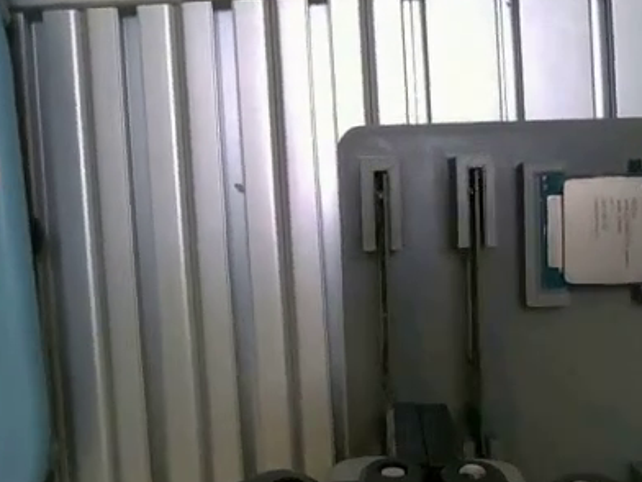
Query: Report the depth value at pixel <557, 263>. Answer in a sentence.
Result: The estimated depth of pixel <557, 263> from the camera is 9.8 inches.
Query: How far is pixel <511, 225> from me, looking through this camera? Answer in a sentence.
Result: The estimated depth of pixel <511, 225> from the camera is 10.2 inches.
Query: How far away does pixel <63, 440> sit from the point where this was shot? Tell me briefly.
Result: By my estimate, pixel <63, 440> is 11.1 inches from the camera.
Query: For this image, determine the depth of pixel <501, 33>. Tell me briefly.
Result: Pixel <501, 33> sits 10.4 inches from the camera.
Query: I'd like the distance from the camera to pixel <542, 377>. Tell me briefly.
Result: Pixel <542, 377> is at a depth of 10.3 inches.
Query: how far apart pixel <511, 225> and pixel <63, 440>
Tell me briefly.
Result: The distance from pixel <511, 225> to pixel <63, 440> is 8.2 inches.
